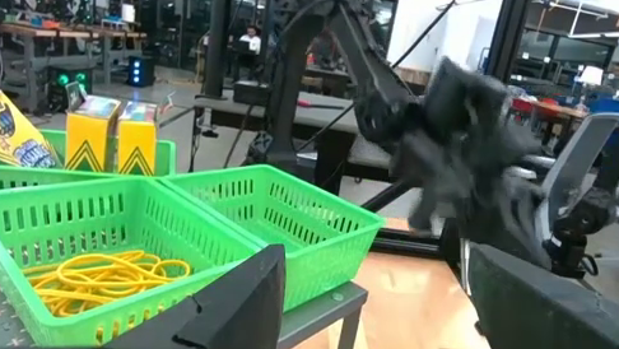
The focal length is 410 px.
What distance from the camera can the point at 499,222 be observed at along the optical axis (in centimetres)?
36.9

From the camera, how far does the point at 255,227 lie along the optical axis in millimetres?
408

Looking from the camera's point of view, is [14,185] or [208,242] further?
[14,185]

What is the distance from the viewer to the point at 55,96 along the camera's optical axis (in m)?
4.384

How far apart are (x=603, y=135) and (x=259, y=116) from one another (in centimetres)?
164.3

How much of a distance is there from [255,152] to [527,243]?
0.459m

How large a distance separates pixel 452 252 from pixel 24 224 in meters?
0.643

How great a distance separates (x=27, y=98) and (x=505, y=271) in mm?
5003

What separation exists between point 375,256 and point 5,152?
1.781 feet

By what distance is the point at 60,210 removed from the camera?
296 millimetres

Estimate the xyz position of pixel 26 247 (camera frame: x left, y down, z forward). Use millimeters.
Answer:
(185, 48, 282)

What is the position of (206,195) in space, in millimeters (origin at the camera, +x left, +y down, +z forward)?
(89, 19, 371)

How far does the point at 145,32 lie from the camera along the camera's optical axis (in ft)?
16.225

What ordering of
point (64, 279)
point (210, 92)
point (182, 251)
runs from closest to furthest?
point (64, 279) → point (182, 251) → point (210, 92)

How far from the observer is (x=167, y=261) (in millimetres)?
289

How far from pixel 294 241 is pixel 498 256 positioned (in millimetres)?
298

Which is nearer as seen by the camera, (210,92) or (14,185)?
(14,185)

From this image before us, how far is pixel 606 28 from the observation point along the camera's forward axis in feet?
13.342

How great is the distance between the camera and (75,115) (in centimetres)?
32.3

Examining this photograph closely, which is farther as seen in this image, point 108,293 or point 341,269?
point 341,269

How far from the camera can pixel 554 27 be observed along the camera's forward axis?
4.207 m

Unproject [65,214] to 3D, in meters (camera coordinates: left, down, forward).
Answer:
(0.169, 0.028, 0.299)

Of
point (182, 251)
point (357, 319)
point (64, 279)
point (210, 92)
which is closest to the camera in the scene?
point (64, 279)
